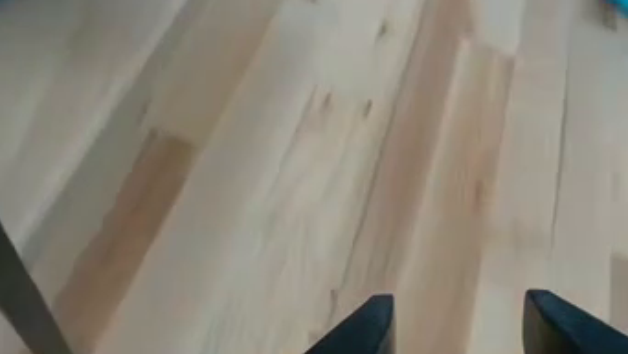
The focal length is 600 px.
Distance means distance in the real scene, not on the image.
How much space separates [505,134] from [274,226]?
182 millimetres

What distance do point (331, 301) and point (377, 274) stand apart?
3.2 cm

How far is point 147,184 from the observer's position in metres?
0.341

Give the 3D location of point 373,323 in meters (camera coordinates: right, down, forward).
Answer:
(0.009, 0.022, 0.089)

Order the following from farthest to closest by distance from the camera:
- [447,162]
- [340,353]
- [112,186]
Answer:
[447,162]
[112,186]
[340,353]

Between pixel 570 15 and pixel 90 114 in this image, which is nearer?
pixel 90 114

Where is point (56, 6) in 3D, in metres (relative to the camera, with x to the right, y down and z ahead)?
(-0.077, -0.052, 0.198)

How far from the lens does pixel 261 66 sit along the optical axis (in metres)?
0.403

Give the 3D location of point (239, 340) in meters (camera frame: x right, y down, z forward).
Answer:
(-0.036, 0.081, 0.300)

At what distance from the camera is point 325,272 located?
1.079ft

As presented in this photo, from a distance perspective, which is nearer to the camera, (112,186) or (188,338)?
(188,338)

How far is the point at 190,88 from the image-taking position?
38.3 cm

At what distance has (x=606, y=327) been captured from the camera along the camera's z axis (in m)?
0.082

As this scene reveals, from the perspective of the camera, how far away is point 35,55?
186mm

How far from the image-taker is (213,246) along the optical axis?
0.326 meters

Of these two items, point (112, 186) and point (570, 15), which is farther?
point (570, 15)

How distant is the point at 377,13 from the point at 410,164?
0.137 m

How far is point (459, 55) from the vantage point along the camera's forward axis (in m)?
0.447

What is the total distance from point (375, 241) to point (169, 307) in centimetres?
11.7

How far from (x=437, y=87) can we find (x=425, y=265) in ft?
0.473

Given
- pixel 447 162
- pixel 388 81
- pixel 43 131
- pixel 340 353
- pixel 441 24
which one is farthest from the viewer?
pixel 441 24

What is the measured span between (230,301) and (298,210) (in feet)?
0.221

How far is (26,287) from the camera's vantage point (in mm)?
159
